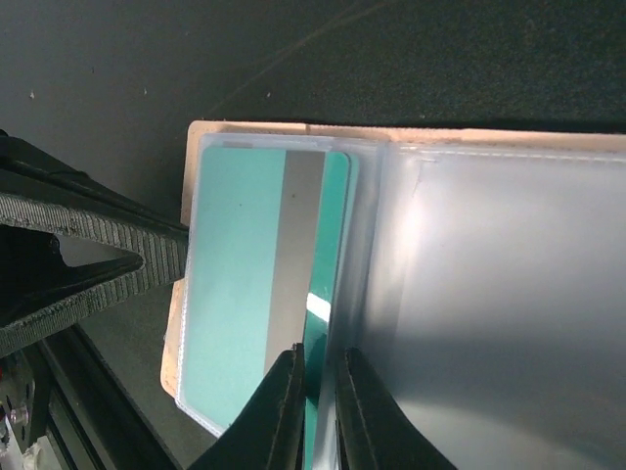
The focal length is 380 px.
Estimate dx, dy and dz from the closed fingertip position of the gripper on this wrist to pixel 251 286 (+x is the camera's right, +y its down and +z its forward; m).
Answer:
(-0.019, -0.019, 0.012)

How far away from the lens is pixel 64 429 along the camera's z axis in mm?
234

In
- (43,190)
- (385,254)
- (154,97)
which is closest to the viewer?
(385,254)

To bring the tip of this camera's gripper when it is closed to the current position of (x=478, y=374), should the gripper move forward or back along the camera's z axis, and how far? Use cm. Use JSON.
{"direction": "back", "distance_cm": 1.9}

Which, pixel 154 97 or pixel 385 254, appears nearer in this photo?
pixel 385 254

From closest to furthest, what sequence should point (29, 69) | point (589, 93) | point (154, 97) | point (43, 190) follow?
1. point (589, 93)
2. point (43, 190)
3. point (154, 97)
4. point (29, 69)

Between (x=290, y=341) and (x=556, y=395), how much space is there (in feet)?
0.194

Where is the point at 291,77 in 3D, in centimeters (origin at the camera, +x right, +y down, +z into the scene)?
(-0.5, -4.6, 11.1)

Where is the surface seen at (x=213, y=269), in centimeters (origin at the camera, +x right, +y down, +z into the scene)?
(-2.9, 1.0, 11.8)

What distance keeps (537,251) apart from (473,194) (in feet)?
0.050

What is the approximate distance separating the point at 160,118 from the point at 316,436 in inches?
5.21

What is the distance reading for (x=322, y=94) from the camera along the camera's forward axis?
104mm

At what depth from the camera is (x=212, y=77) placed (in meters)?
0.135

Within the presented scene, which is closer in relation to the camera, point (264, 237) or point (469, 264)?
point (469, 264)

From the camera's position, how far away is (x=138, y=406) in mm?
181

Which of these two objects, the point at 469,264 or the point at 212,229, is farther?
the point at 212,229

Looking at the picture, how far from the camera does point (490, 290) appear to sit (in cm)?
7.3

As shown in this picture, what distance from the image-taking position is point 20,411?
0.260m

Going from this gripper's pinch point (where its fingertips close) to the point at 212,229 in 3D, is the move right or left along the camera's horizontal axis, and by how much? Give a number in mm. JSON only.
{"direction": "left", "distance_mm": 32}

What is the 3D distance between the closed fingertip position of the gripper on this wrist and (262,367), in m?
0.020

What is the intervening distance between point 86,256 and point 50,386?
109mm

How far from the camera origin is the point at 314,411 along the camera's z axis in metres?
0.094

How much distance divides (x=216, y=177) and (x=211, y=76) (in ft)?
0.143

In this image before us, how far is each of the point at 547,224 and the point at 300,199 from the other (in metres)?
0.054

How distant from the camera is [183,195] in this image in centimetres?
14.4

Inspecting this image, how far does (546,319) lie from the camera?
0.069 m

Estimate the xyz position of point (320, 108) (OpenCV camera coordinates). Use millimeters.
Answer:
(3, -35, 105)
